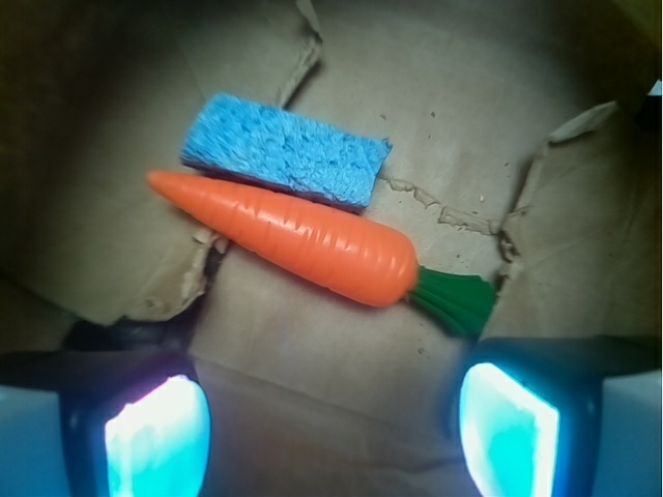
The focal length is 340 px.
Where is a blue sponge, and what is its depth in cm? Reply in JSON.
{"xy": [275, 149], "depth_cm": 11.3}
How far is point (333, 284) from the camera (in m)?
0.117
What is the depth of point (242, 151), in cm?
11.0
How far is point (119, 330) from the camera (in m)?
0.126
